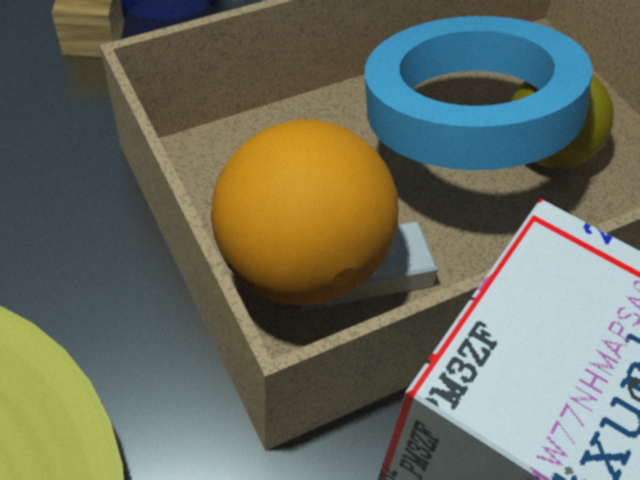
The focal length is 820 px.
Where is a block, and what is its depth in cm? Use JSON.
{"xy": [87, 25], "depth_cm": 48.9}
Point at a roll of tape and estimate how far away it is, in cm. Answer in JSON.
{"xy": [478, 126], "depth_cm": 36.4}
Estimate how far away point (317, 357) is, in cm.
31.5
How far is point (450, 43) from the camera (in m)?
0.438
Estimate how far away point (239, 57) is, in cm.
44.9
